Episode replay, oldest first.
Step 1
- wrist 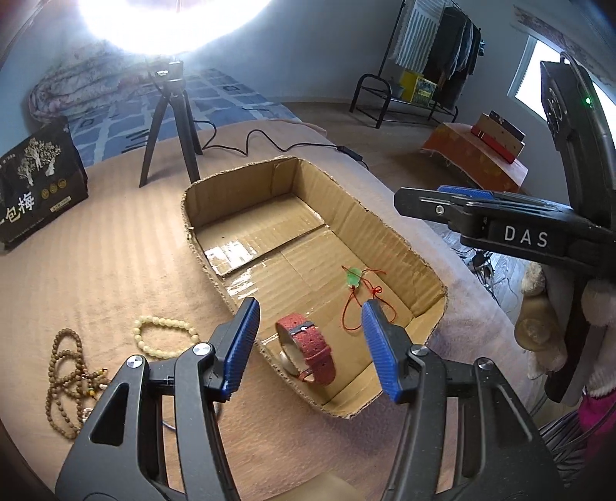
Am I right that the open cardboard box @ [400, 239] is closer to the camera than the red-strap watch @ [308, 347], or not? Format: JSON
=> {"answer": false}
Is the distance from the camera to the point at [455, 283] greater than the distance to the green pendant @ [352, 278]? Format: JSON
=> {"answer": true}
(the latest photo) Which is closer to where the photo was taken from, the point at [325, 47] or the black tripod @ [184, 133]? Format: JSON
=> {"answer": "black tripod @ [184, 133]"}
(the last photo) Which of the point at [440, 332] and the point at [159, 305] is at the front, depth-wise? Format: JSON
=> {"answer": "point at [159, 305]"}
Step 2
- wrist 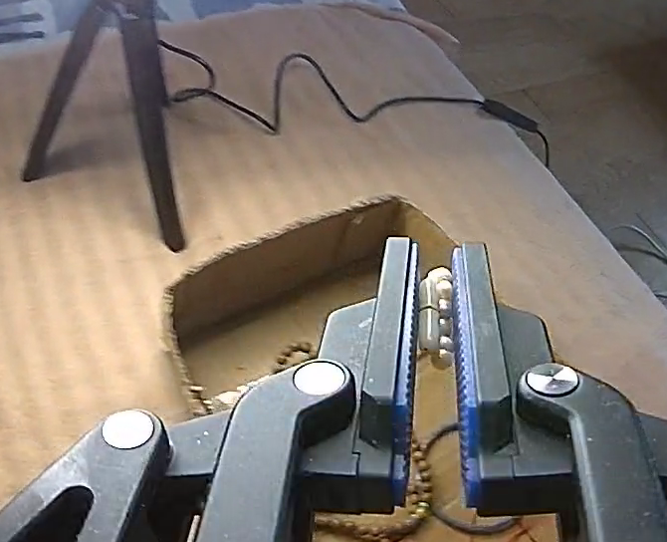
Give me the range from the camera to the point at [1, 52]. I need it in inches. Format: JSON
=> {"answer_in": 17.6}
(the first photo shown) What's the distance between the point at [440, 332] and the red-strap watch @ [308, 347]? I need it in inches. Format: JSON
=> {"answer_in": 7.5}
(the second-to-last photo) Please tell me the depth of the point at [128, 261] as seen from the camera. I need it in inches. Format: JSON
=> {"answer_in": 8.8}
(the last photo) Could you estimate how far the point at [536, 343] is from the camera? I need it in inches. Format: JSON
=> {"answer_in": 3.6}
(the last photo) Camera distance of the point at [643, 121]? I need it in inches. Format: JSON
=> {"answer_in": 45.8}
